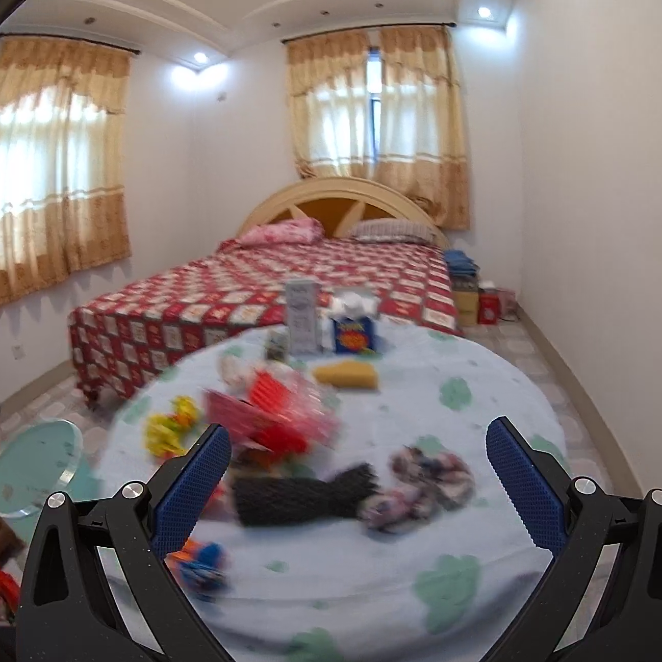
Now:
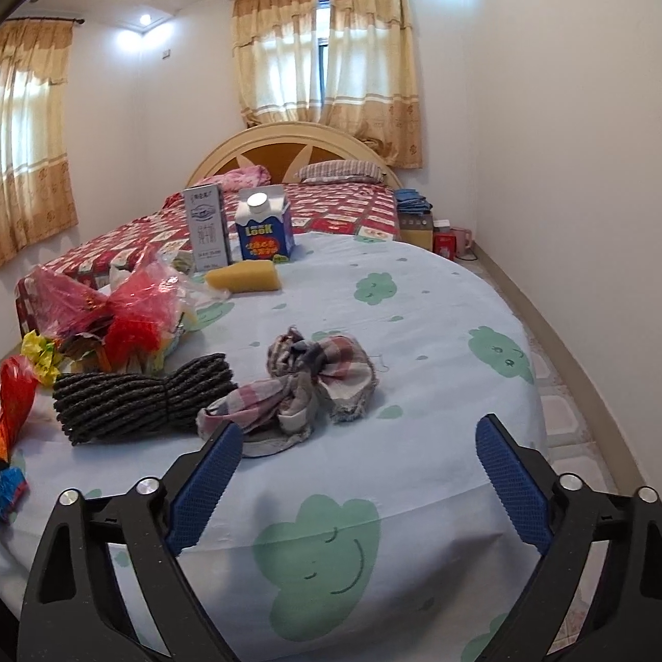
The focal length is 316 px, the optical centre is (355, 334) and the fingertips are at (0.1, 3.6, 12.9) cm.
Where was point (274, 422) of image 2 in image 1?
[411, 511]
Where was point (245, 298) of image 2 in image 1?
[350, 395]
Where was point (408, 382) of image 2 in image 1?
[490, 482]
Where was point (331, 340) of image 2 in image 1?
[446, 457]
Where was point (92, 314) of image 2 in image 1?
[259, 431]
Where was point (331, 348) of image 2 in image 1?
[447, 463]
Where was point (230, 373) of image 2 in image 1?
[377, 478]
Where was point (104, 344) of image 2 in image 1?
[272, 453]
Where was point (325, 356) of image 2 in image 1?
[441, 467]
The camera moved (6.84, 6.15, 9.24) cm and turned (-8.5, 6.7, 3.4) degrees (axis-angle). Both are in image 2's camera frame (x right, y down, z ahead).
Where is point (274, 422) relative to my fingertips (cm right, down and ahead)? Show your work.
Match in image 1: (411, 511)
Lens distortion: too large to triangulate
Estimated depth ≈ 15.9 cm
Right of the camera ≈ -4.3 cm
Down from the camera ≈ 4.6 cm
From the fingertips = (right, down, depth) - fingertips = (-4.3, 4.6, 15.9) - (0.1, 3.6, 12.9) = (-4.4, 1.0, 3.0) cm
Would closing now pinch that exact spot? no
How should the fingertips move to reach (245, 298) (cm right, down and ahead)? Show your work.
Match in image 1: (350, 395)
Lens distortion: too large to triangulate
Estimated depth ≈ 33.4 cm
Right of the camera ≈ -12.1 cm
Down from the camera ≈ -4.1 cm
From the fingertips = (right, down, depth) - fingertips = (-12.1, -4.1, 33.4) - (0.1, 3.6, 12.9) = (-12.2, -7.7, 20.5) cm
Would closing now pinch that exact spot? no
